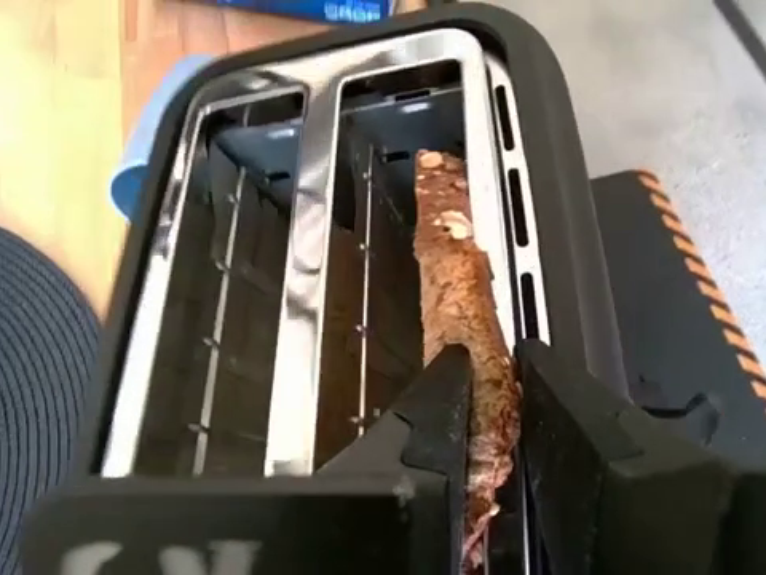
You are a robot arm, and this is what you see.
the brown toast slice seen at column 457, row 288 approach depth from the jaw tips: 1.2 centimetres.
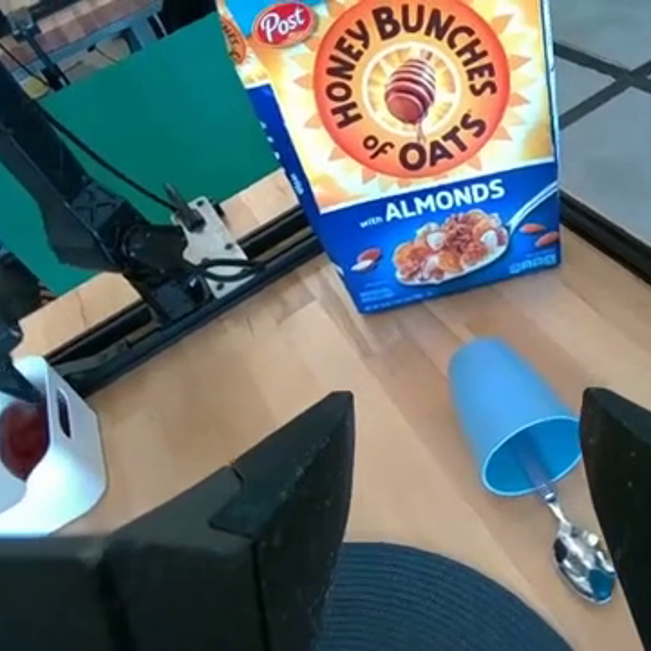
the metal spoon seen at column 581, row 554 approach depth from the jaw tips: 20.5 centimetres.
